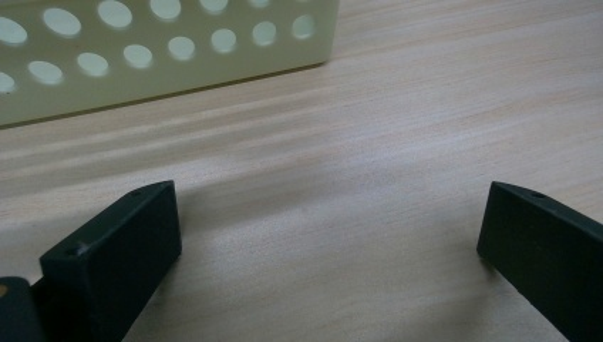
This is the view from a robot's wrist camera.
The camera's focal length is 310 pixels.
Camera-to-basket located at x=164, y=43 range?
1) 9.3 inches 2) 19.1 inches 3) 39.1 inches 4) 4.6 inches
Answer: 4)
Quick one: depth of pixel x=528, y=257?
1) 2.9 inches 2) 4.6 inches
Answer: 1)
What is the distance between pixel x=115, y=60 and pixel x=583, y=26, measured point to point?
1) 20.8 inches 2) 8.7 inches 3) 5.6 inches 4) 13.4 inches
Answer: 2)
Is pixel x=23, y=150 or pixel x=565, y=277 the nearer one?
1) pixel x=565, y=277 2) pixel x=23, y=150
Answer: 1)
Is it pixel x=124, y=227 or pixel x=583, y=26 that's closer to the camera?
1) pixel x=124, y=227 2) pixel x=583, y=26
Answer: 1)
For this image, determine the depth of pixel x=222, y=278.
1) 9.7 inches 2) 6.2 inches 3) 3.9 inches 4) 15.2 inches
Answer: 3)
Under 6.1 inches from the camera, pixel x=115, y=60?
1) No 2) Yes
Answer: 2)
